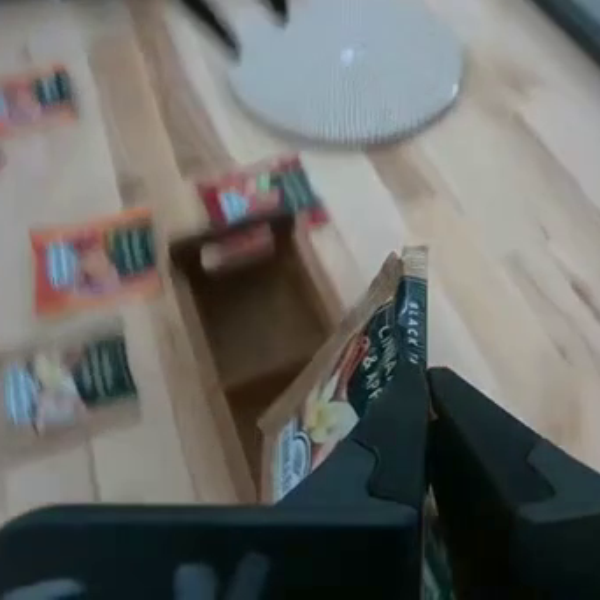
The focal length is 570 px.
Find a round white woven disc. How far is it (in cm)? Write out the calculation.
Location: (346, 76)
Edges: (232, 69), (462, 69)
Size in the image = 462 - 232 = 230 px
Real size ≈ 18.8 cm
Depth = focal length * real size / size in the image = 570 * 18.8 / 230 = 46.6 cm
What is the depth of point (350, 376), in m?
0.128
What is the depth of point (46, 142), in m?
0.421
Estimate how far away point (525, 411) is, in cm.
32.0
